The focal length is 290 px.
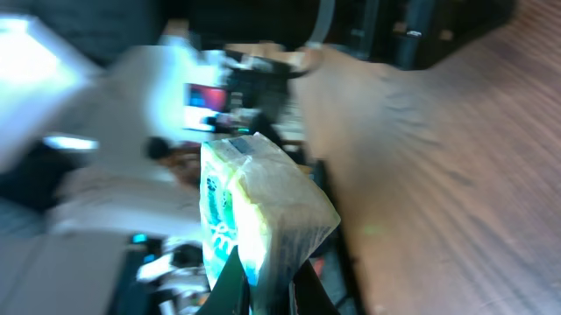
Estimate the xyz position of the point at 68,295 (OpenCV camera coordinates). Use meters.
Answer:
(-2.447, 1.630, 3.293)

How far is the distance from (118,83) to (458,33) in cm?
453.7

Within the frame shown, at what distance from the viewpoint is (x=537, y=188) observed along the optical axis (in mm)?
180

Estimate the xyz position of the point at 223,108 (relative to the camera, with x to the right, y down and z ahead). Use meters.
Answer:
(-0.577, -0.498, 2.990)

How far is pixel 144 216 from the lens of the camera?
13.04 inches

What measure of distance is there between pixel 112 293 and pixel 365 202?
429.6 cm

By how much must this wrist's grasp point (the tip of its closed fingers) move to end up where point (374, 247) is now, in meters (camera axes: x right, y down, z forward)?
(0.116, 0.074, 0.244)

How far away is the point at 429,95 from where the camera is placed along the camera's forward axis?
0.285m

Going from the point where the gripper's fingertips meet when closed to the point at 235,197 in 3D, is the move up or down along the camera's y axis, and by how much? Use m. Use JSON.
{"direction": "up", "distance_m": 0.024}

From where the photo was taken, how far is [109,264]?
3.738 meters

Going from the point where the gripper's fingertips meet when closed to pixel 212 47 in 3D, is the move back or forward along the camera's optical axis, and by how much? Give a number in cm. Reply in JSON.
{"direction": "forward", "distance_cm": 10.2}

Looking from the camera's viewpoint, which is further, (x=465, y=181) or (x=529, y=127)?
(x=465, y=181)

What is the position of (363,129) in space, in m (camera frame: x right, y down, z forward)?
(0.122, -0.038, 0.406)

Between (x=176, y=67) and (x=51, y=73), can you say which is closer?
(x=51, y=73)

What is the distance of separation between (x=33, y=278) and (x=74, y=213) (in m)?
3.938

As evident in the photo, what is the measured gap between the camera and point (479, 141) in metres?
0.224

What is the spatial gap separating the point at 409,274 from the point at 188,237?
0.828 feet

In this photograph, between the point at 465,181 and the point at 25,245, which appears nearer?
the point at 465,181

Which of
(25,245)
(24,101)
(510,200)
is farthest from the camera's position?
(25,245)

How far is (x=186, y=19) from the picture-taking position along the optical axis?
184 millimetres

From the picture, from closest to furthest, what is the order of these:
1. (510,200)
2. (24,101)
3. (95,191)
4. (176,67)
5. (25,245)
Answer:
(510,200)
(24,101)
(95,191)
(25,245)
(176,67)

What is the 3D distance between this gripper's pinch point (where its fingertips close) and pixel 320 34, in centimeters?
15.7

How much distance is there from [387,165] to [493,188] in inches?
5.22

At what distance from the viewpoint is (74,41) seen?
0.176 m

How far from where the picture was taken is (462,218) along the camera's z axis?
0.754 feet

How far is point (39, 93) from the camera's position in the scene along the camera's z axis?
212mm

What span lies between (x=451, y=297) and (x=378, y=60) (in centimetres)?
19.8
